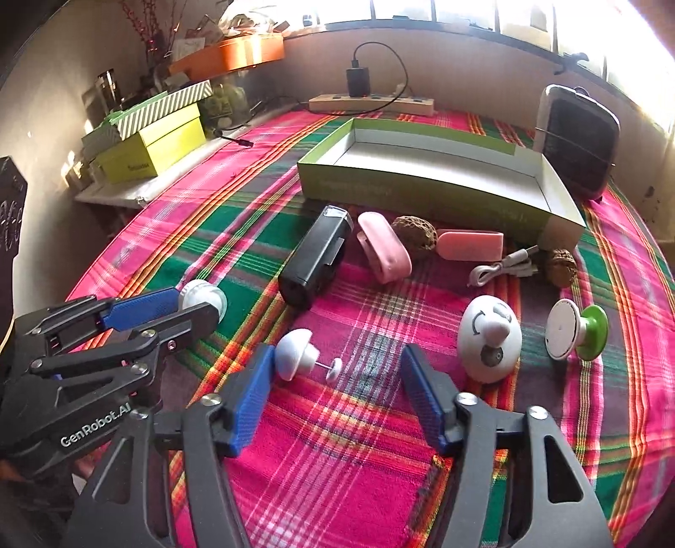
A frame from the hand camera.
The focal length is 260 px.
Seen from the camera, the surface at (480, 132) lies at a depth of 0.336 metres.
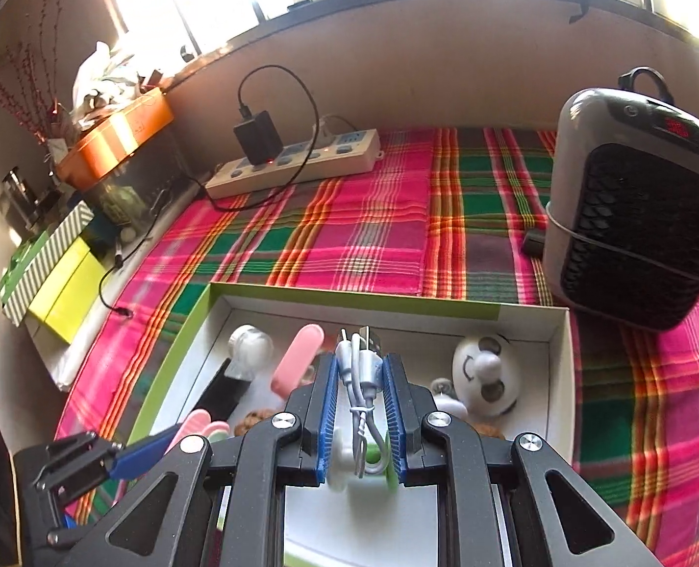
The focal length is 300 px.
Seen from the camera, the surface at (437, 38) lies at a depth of 0.268 metres.
